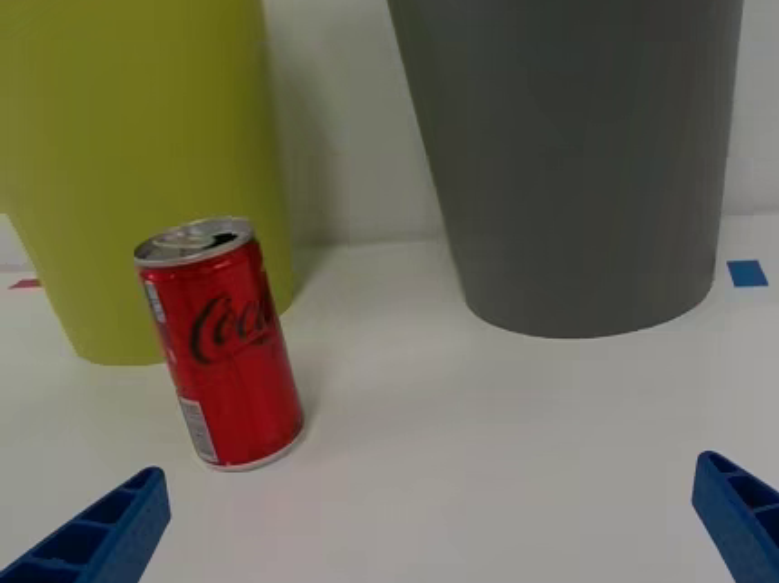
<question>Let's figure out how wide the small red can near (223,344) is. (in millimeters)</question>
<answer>48 mm</answer>
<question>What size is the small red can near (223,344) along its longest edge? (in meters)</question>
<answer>0.112 m</answer>
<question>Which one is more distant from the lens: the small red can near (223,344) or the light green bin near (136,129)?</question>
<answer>the light green bin</answer>
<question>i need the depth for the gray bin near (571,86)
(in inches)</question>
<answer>13.1 in</answer>
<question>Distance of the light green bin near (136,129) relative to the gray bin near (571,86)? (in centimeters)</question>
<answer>22.9 cm</answer>
